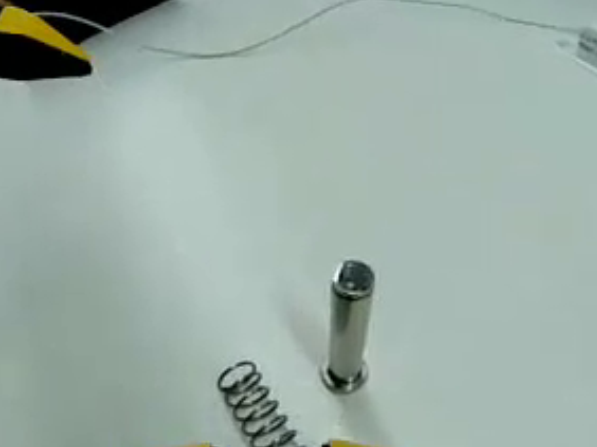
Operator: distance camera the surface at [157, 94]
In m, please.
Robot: 0.324 meters
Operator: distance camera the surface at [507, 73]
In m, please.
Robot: 0.325 meters
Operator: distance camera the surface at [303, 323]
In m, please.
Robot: 0.172 meters
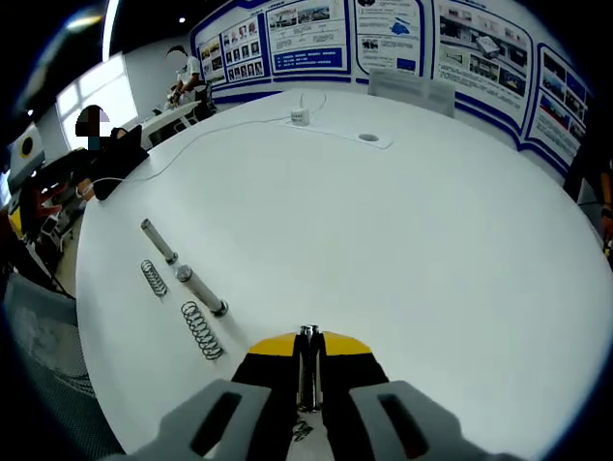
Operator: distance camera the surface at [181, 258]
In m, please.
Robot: 0.191 meters
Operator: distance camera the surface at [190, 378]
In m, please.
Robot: 0.107 meters
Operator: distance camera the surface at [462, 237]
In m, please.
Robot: 0.180 meters
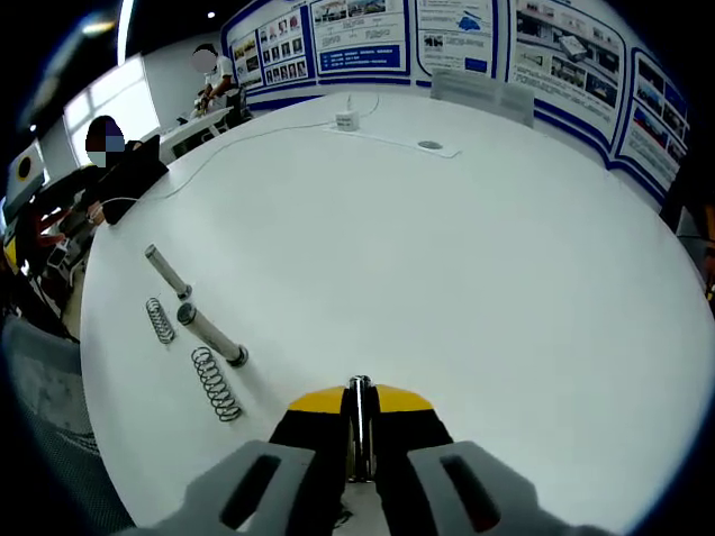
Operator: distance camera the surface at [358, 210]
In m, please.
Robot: 0.224 meters
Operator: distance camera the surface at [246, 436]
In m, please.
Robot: 0.099 meters
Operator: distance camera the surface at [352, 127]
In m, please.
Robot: 0.392 meters
